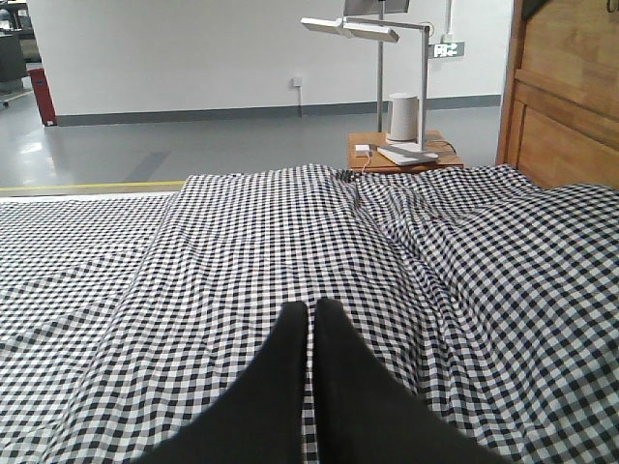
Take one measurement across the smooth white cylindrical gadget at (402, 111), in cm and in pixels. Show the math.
Actual size: about 18.2 cm
Edges: (401, 140), (404, 93)
Size in the image = sqrt((404 - 401)^2 + (140 - 93)^2) = 47 px
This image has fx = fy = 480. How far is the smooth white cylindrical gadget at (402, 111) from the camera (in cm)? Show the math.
Depth = focal length * actual size / size in the image = 480 * 18.2 / 47 = 185.9 cm
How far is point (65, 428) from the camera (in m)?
0.59
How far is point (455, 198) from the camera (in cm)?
128.7
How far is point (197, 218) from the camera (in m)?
1.17
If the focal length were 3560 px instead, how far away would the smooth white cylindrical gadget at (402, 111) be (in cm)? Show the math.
Depth = focal length * actual size / size in the image = 3560 * 18.2 / 47 = 1378.6 cm
